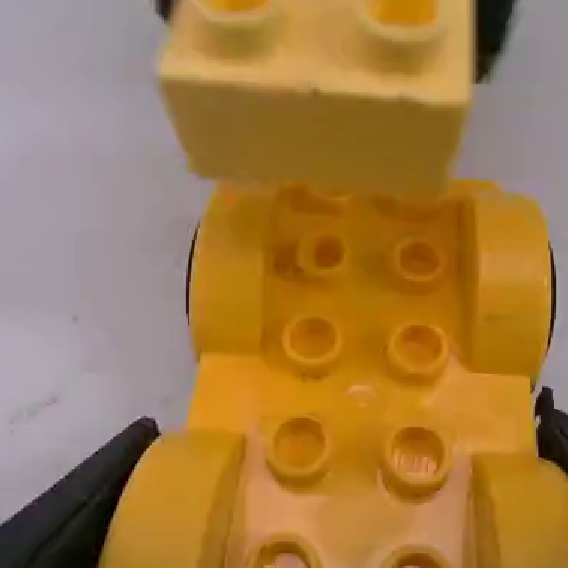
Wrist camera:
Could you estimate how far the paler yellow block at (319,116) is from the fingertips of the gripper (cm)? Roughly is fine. 6 centimeters
